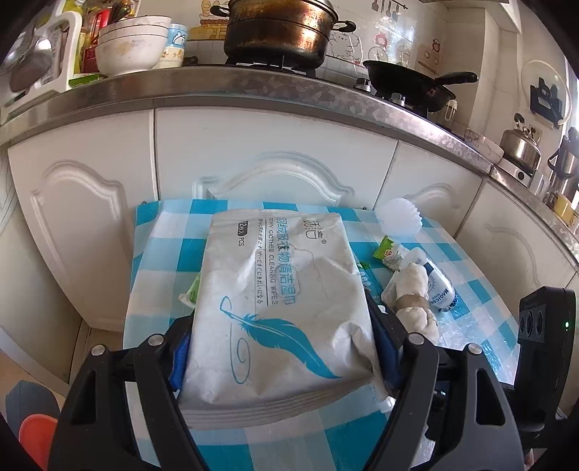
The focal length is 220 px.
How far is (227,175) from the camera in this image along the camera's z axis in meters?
0.327

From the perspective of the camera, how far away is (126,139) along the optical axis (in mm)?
243

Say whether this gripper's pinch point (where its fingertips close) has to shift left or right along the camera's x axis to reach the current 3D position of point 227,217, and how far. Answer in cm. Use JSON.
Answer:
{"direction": "left", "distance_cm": 4.1}

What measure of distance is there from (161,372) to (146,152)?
1.047 feet

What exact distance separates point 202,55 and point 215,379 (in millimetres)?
863

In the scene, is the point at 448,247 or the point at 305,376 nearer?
the point at 305,376

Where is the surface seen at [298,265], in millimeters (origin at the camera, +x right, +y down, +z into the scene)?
(6, 15, 120)

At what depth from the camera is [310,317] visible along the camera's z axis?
9.0cm

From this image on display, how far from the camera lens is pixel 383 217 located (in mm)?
344

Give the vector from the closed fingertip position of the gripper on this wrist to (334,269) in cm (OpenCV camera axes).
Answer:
(2.6, -1.7, -1.4)

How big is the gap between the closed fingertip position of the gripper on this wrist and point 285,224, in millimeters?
46

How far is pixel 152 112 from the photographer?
0.234 metres

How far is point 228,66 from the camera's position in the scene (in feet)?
0.694

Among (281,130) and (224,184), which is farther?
(224,184)

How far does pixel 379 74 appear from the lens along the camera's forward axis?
48.2 centimetres

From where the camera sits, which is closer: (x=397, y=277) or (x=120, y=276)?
(x=397, y=277)

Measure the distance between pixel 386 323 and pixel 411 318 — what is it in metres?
0.127

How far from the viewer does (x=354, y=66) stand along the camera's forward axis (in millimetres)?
655

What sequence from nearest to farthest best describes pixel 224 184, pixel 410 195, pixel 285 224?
pixel 285 224 → pixel 224 184 → pixel 410 195

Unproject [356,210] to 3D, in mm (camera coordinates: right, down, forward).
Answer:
(134, -50, 406)

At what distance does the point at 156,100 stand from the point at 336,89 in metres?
0.245

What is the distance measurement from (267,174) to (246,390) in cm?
31.6

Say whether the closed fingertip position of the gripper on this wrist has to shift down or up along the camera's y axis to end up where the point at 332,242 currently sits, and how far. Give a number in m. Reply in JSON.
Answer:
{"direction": "up", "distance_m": 0.031}

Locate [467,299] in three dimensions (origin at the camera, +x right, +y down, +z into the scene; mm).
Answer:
(299, 103, 264)

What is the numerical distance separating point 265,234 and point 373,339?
86 mm

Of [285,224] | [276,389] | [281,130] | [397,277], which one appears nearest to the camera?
[276,389]

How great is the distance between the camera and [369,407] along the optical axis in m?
0.135
